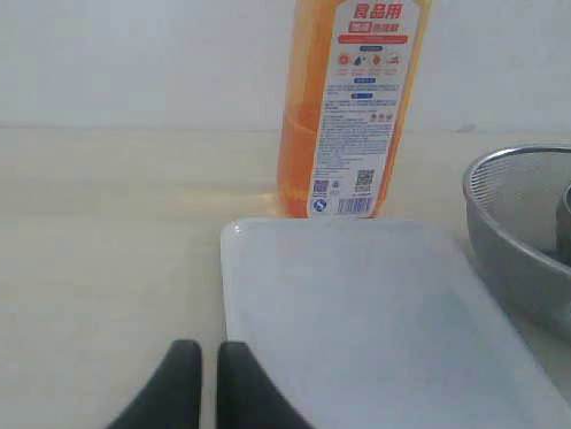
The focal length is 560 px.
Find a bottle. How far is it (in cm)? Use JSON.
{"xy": [354, 56], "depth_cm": 40.6}
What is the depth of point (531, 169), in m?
0.460
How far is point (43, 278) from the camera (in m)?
0.419
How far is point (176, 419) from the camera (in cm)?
8.1
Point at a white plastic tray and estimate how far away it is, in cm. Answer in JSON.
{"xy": [370, 319], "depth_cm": 38.8}
